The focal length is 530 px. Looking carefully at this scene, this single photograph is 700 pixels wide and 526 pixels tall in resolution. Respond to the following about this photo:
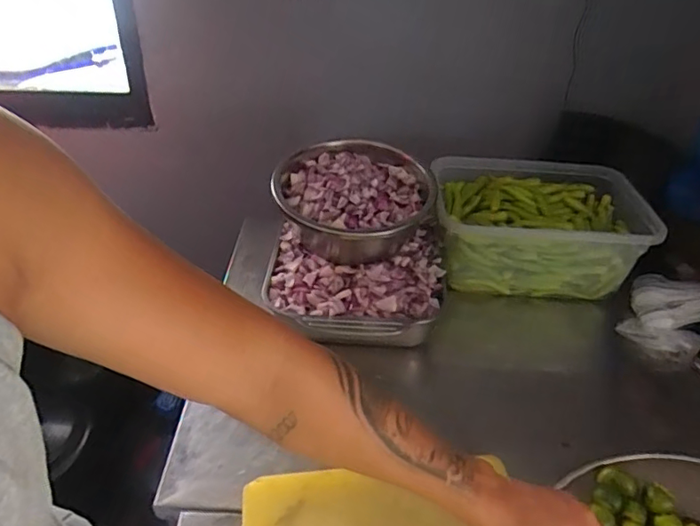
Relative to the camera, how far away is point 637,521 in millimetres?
526

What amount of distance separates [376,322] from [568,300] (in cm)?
36.9

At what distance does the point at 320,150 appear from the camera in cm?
88.6

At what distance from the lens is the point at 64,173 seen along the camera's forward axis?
264 millimetres

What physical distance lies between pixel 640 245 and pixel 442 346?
362 millimetres

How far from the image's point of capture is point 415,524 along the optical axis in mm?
560

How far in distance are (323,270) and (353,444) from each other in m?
0.407

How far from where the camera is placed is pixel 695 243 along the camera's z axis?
2.896 feet

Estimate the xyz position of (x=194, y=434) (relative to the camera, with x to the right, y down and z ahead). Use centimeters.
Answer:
(-19.4, 21.3, 66.3)

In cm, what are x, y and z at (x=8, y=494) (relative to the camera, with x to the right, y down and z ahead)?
(-14.0, 9.5, 21.7)

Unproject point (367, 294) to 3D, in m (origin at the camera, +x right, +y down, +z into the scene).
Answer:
(0.025, 0.045, 0.762)

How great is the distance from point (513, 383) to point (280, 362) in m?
0.679

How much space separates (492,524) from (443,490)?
2.13 inches

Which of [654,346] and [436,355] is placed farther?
[436,355]

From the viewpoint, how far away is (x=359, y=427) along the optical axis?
412mm

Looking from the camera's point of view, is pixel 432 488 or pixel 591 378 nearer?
pixel 432 488

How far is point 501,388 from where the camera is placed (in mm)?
952

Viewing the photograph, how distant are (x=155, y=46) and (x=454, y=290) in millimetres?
842

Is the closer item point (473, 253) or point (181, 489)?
point (181, 489)

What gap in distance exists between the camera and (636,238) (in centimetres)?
80.1

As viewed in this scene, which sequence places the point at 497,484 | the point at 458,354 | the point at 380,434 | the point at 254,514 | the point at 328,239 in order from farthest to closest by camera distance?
1. the point at 458,354
2. the point at 328,239
3. the point at 254,514
4. the point at 497,484
5. the point at 380,434

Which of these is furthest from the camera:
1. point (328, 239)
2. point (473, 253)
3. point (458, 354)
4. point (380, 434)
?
point (458, 354)

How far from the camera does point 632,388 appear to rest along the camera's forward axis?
844 millimetres
